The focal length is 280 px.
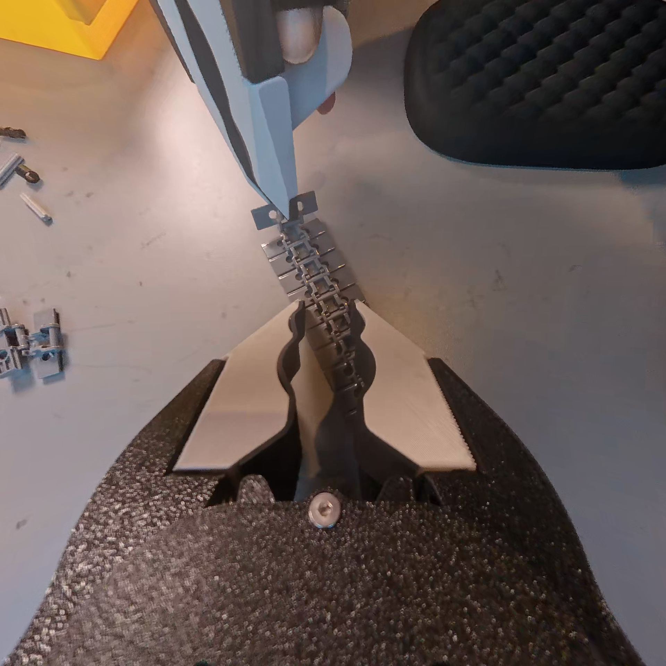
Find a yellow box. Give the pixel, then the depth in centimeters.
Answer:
(72, 25), 17.8 centimeters

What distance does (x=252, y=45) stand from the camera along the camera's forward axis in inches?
3.43

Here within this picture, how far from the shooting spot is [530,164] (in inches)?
6.91

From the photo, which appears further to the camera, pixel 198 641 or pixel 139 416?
pixel 139 416

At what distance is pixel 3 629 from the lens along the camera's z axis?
12.4 centimetres

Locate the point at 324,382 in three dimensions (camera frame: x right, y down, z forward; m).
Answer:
(-0.005, 0.026, 0.149)

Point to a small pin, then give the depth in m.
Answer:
(36, 208), 0.170 m

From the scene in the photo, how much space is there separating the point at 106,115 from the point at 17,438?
0.208 m

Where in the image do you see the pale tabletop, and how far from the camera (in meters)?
(468, 324), 0.155 meters

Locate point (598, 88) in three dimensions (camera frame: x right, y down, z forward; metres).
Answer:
(0.156, -0.144, 0.165)

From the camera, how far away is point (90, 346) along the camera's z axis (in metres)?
0.154

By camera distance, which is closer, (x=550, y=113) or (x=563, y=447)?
(x=563, y=447)

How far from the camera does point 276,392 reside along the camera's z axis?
0.271ft

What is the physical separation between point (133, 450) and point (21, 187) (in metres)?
0.222

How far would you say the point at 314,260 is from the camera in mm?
161

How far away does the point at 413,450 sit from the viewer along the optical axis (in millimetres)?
67

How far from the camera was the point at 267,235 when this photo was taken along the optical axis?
0.169 m

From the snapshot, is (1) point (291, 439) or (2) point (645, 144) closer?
(1) point (291, 439)

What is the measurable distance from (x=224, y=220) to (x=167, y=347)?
0.082 m

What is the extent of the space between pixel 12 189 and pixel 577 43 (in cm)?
36.6
